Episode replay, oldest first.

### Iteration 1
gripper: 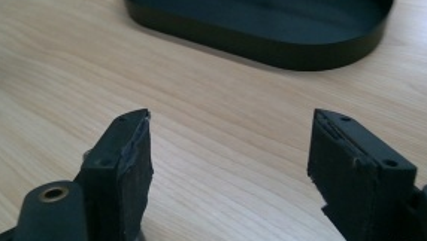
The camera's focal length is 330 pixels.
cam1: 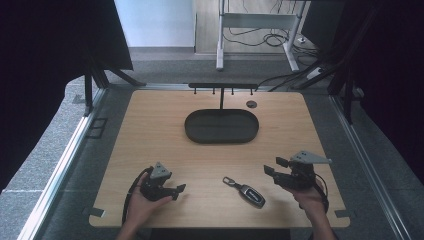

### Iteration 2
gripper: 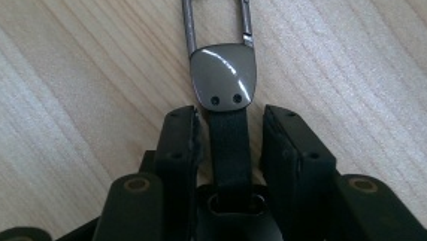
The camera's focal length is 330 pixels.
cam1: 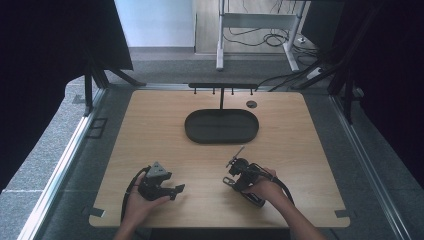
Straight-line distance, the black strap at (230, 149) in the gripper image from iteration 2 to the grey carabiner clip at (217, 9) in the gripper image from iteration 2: 0.05 meters.
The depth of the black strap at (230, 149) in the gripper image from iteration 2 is 0.09 meters.
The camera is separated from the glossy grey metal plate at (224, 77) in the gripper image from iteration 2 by 0.10 meters.
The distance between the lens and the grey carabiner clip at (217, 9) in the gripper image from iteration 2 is 0.11 meters.
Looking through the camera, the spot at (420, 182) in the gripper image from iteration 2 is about 0.11 meters away.
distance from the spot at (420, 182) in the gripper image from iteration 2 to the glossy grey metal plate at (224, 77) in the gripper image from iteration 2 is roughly 0.08 meters
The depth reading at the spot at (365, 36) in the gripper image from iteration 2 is 0.11 meters.
